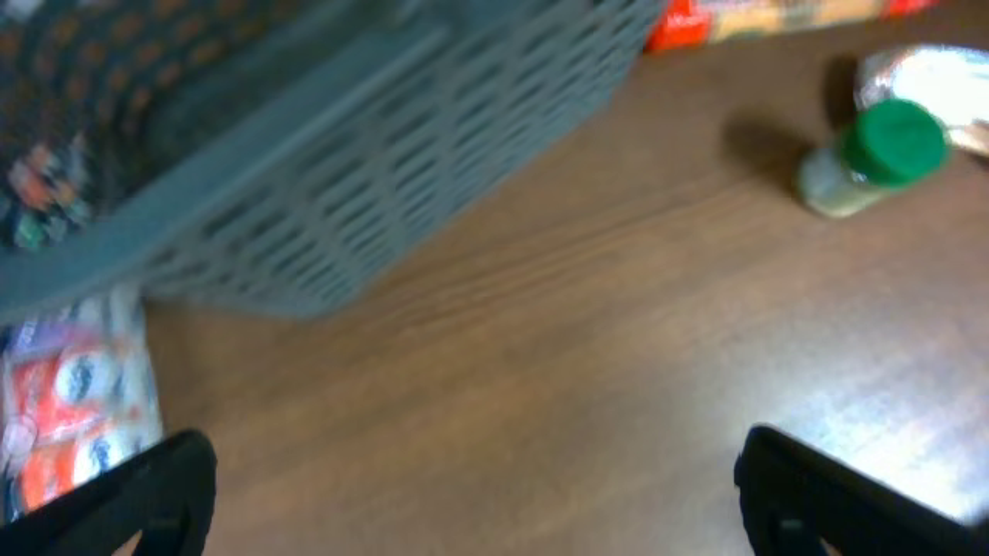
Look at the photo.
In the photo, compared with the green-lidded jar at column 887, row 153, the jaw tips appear lower.
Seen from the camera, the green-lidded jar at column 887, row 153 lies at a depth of 365 millimeters.
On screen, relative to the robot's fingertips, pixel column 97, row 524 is lower.
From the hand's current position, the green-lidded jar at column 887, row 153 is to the right.
